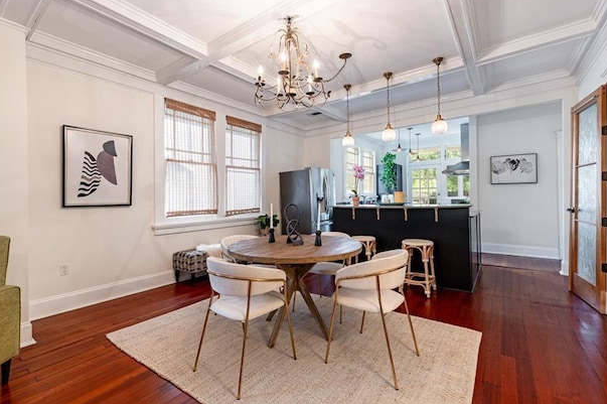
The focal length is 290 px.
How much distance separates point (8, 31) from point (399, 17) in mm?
3152

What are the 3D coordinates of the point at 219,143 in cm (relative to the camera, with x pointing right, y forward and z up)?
(-130, 453, 91)

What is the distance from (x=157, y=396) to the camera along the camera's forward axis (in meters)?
1.70

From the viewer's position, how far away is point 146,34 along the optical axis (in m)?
2.62

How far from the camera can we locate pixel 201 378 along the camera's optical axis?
185 cm

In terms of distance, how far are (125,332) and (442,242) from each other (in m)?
3.49

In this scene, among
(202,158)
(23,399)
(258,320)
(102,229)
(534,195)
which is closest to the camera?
(23,399)

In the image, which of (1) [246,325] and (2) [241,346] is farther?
(2) [241,346]

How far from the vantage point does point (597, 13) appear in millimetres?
2577

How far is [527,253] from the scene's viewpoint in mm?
5351

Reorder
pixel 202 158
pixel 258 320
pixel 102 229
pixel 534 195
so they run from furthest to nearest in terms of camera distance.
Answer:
pixel 534 195
pixel 202 158
pixel 102 229
pixel 258 320

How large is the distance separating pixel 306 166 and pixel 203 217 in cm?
284

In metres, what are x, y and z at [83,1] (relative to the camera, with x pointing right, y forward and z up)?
(-1.66, 2.16, 1.51)

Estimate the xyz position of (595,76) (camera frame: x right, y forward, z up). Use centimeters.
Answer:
(309, 316, 133)

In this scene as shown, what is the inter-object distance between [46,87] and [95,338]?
7.88ft

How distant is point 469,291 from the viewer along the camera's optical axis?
3472mm

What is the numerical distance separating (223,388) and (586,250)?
12.5ft

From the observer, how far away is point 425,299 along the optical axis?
3261 millimetres

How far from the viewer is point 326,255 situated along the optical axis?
2086 mm

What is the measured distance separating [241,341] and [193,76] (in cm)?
320

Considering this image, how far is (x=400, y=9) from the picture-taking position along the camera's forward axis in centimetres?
246

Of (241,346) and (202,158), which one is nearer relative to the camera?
(241,346)

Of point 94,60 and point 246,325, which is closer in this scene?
point 246,325
